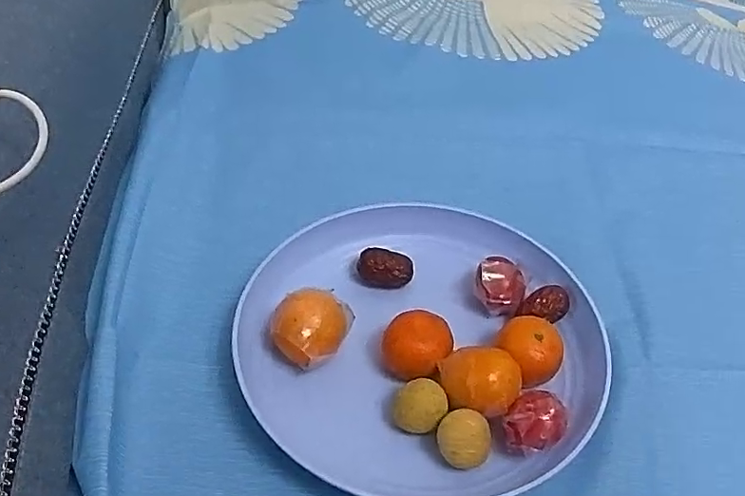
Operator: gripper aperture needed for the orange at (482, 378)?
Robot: Approx. 4.1cm
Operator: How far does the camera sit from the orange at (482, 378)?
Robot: Approx. 32.7cm
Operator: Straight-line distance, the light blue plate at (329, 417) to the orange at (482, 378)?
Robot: Approx. 8.0cm
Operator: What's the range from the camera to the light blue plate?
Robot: Approx. 35.5cm
